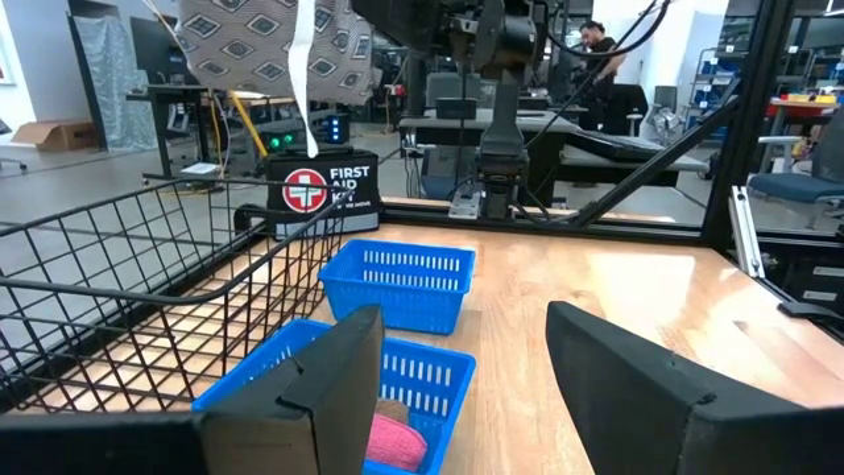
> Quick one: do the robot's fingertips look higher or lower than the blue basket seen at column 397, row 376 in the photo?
higher
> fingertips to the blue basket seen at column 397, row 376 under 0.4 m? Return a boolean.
true
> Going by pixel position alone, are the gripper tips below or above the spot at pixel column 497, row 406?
above
